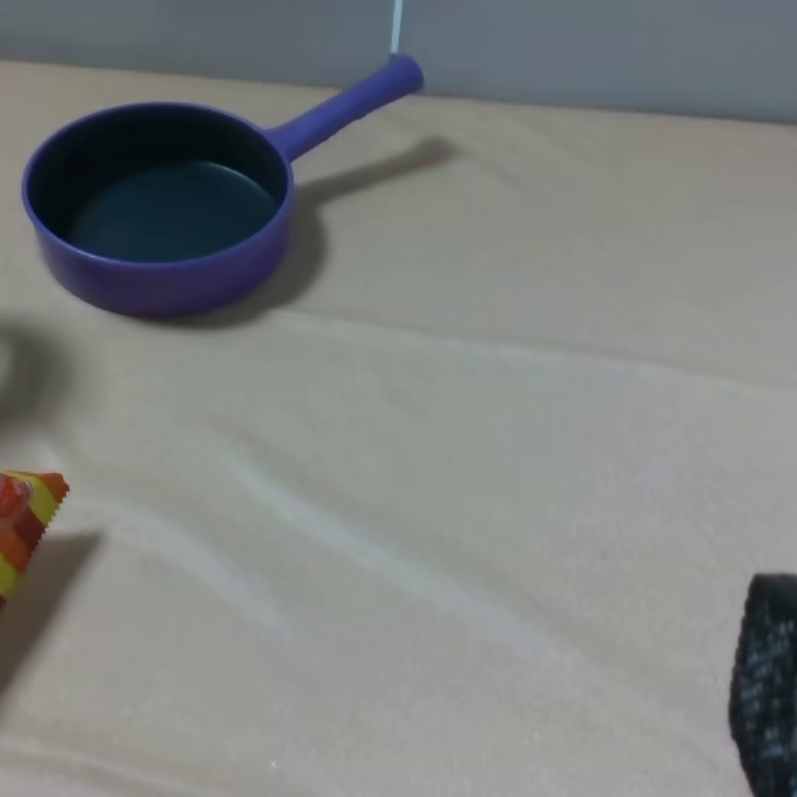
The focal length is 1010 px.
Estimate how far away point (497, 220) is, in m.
0.592
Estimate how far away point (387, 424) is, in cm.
48.6
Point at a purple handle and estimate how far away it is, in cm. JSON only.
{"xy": [399, 78], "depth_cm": 59.1}
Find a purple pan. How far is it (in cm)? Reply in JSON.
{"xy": [158, 203], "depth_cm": 58.4}
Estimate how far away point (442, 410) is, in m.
0.493
